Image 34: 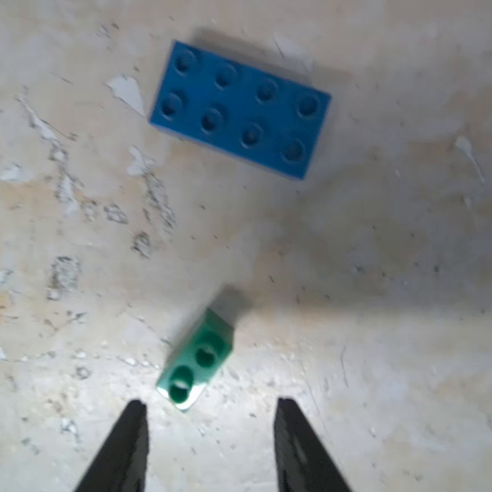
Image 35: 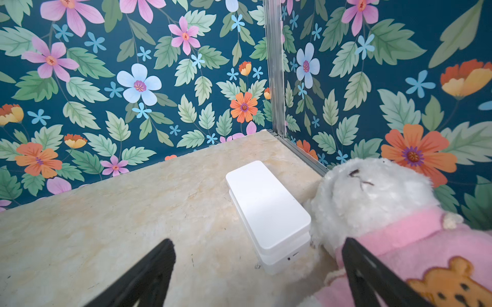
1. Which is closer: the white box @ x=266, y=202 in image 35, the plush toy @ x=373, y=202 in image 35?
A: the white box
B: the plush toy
B
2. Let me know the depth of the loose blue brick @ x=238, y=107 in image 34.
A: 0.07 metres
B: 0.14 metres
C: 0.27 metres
B
